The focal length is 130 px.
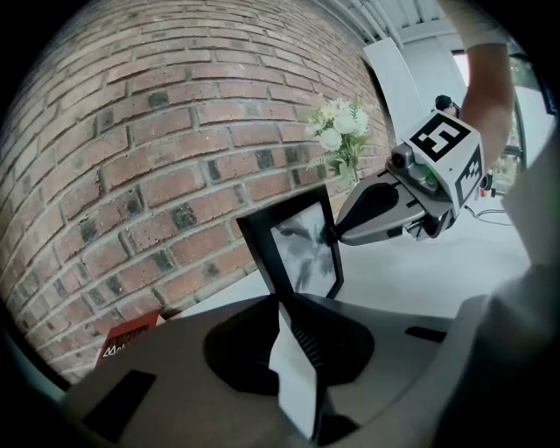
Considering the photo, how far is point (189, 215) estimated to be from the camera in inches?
8.14

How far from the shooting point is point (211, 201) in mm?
225

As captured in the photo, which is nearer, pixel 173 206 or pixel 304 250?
pixel 304 250

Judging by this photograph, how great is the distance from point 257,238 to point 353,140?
0.29 m

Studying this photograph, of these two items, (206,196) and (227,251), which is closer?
(206,196)

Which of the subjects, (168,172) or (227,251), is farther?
(227,251)

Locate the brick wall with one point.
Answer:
[132,131]

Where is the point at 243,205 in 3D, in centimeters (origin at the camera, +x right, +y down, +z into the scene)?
(-7.6, -4.0, 26.1)

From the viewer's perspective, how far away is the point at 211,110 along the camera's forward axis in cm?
19.0

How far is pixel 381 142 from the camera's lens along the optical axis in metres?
0.68

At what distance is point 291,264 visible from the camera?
0.11 meters

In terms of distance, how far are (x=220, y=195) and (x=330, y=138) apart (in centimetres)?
22.4

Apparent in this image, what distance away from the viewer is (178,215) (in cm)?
19.6

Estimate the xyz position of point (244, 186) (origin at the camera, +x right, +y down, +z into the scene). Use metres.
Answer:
(-0.074, -0.077, 0.256)

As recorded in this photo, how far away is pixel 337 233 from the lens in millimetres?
166

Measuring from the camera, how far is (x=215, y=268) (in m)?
0.24

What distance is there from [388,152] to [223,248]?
1.21m

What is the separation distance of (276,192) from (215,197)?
0.441ft
